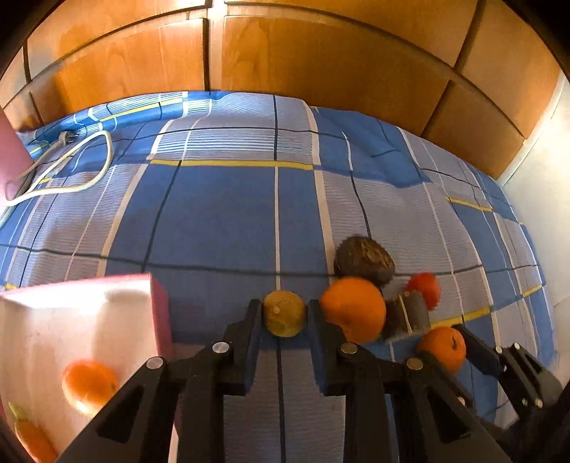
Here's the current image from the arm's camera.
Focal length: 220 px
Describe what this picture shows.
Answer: A black gripper reaches toward a small yellow-brown round item on a blue plaid surface, with other produce-like items to the right and a pink-edged white container holding orange items at the lower left.
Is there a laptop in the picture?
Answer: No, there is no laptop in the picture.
depth from camera for the spot at pixel (429, 123)
Answer in a sentence.
Answer: The depth is 28.9 centimeters.
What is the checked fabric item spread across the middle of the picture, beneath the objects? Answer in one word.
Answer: Cloth
How far away does the red tomato near (426, 289) sit from the point where this was shot? Tell me briefly.
Answer: Roughly 12.8 centimeters.
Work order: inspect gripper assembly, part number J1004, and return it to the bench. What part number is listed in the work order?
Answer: The part number listed is J1004.
